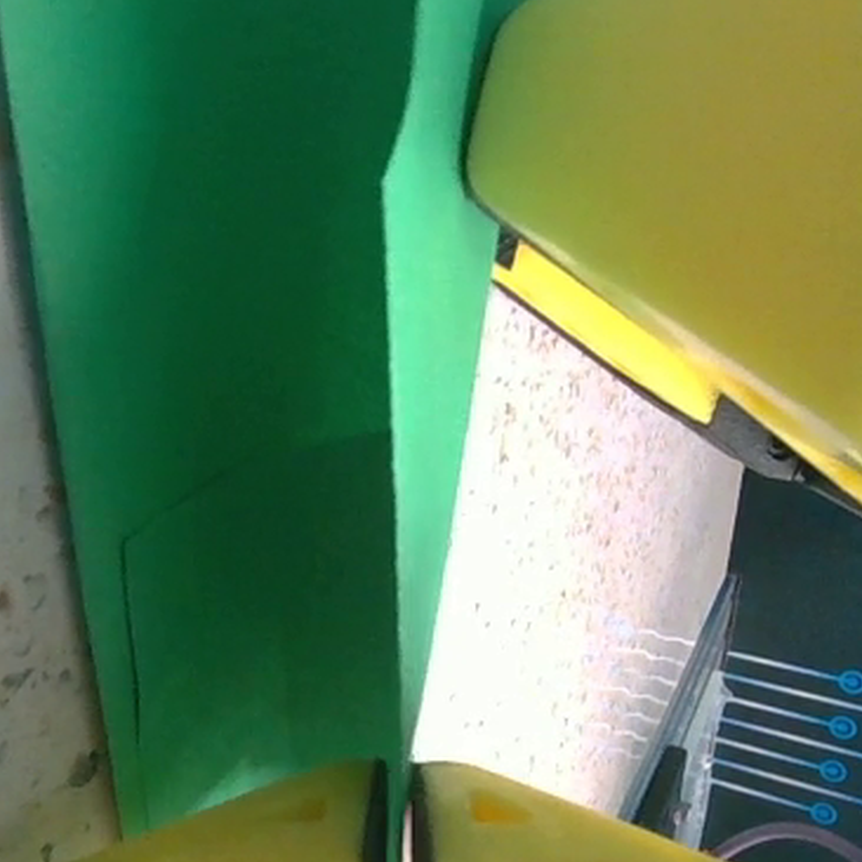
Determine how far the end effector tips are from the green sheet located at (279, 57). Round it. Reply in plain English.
The green sheet located at (279, 57) is located 0.07 m from the end effector's fingertips.
